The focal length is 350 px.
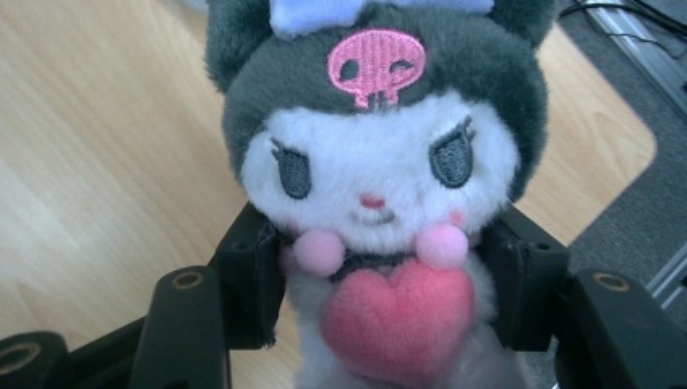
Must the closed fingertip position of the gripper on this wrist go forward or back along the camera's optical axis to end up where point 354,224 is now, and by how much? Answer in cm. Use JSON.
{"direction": "back", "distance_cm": 3.9}

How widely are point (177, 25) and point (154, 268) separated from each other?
0.207 meters

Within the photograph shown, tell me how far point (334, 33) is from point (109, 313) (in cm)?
31.5

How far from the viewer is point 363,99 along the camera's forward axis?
0.221 ft

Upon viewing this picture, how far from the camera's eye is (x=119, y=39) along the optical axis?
29.7 cm

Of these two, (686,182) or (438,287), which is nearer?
(438,287)

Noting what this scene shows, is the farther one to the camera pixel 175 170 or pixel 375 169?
pixel 175 170

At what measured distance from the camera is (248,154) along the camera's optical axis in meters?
0.076

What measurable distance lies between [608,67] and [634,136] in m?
0.848

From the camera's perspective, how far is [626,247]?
3.126 ft

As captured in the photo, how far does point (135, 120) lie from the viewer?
0.294 metres

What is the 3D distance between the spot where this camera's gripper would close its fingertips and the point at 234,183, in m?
0.211

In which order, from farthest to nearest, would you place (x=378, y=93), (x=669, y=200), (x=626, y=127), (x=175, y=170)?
(x=669, y=200) > (x=626, y=127) > (x=175, y=170) > (x=378, y=93)

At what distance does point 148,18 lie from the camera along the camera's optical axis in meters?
0.299

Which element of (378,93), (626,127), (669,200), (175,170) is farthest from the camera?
(669,200)

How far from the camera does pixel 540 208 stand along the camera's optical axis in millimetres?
316

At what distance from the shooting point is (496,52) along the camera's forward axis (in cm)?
6.5

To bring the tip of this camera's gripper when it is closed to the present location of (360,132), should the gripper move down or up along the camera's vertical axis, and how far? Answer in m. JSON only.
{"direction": "up", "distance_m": 0.019}

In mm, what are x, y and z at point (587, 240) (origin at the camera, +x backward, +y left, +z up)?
(-944, -660, -126)

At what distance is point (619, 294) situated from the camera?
0.061 m

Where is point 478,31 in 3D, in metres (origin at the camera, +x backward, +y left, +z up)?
(-0.065, -0.025, 0.030)

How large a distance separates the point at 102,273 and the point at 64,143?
4.41 inches

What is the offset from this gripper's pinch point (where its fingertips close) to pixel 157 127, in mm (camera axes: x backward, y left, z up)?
(-183, 165, 63)

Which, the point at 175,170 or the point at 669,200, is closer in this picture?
the point at 175,170

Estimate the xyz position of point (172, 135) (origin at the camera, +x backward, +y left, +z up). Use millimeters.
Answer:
(-296, 144, 50)

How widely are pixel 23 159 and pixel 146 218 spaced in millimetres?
110
